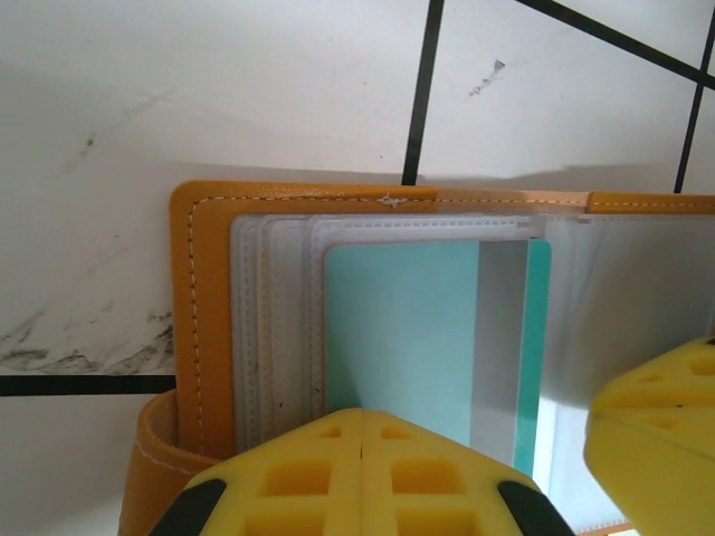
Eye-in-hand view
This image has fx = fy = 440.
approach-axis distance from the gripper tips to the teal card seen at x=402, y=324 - 1.2 cm.
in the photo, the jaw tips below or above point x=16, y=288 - Below.
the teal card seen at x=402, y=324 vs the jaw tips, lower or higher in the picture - Higher.
